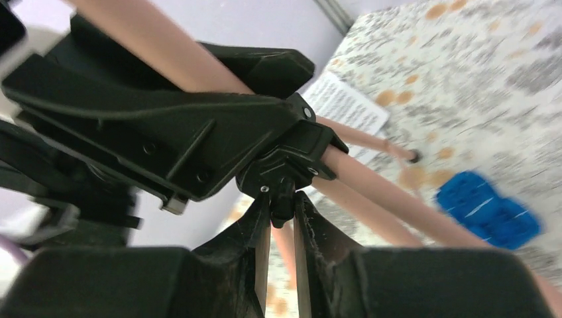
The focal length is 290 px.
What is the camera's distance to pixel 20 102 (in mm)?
118

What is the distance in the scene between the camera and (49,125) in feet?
0.43

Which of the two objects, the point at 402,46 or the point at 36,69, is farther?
the point at 402,46

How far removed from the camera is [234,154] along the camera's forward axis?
5.14 inches

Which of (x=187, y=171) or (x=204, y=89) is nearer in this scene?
(x=204, y=89)

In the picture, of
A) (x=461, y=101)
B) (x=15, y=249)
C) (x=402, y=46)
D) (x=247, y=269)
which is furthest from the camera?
(x=402, y=46)

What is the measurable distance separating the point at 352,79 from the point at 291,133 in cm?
54.4

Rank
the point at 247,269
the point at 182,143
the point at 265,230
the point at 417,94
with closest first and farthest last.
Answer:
the point at 247,269, the point at 265,230, the point at 182,143, the point at 417,94

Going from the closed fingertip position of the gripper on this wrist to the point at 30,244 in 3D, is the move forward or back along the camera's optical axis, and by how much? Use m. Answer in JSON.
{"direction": "forward", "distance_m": 0.068}

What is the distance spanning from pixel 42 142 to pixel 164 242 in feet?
1.83

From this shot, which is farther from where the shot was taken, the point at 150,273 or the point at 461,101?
the point at 461,101

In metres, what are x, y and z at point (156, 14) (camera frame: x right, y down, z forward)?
(-0.045, -0.052, 0.101)

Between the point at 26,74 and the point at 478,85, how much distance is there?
48.3cm

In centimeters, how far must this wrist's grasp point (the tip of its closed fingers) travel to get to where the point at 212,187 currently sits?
3.6

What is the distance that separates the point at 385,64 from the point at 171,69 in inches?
21.54

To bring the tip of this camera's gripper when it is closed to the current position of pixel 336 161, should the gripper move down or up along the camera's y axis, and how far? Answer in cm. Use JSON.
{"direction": "up", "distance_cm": 1.8}

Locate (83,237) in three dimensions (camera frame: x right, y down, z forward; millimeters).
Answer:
(-155, 58, 219)

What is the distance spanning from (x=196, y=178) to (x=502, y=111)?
15.52 inches

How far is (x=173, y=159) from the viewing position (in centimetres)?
14.4

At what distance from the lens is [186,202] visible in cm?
15.8

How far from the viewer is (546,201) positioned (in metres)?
0.29

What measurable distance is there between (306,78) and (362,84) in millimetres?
511

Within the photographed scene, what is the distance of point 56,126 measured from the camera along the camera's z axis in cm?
13.3

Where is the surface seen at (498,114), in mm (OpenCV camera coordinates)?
(275, -62, 363)

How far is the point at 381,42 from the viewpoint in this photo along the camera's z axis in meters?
0.62

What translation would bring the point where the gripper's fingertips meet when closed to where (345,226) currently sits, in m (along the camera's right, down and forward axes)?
(0.097, 0.081, 0.295)

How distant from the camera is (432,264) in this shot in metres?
0.03
